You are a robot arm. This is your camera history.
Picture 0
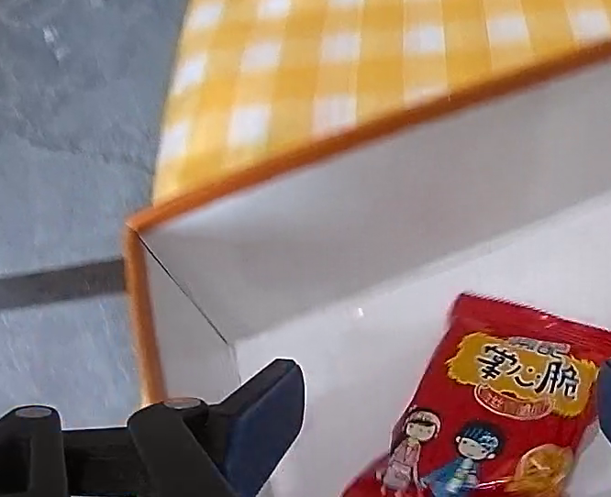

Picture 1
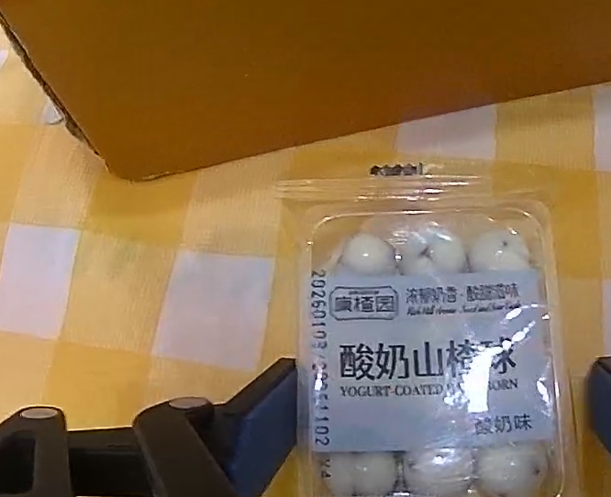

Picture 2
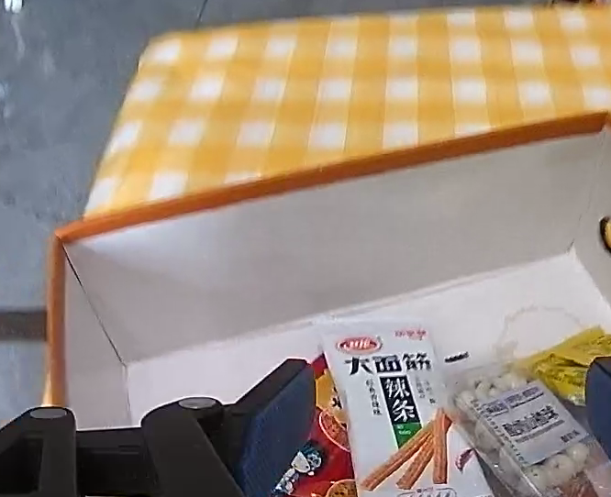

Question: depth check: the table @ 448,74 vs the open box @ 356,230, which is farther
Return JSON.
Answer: {"value": "table"}

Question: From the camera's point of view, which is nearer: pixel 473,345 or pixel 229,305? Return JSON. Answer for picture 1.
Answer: {"value": "pixel 473,345"}

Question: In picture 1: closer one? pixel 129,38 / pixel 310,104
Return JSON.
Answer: {"value": "pixel 129,38"}

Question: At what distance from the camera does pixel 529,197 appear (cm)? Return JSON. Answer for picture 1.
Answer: {"value_cm": 17.5}

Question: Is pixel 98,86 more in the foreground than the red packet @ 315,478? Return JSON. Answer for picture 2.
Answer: {"value": false}

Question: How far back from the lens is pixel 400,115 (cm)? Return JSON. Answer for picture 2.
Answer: {"value_cm": 52.6}

